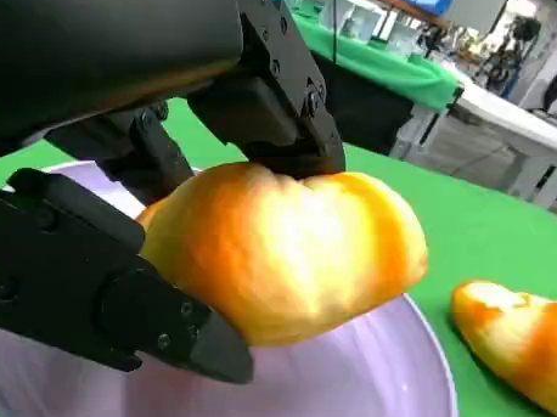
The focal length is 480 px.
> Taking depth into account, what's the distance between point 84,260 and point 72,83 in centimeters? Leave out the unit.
3.8
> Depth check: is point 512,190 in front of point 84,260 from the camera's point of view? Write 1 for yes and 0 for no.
0
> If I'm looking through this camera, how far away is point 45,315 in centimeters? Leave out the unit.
8.2
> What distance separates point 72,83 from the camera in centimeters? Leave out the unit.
6.2
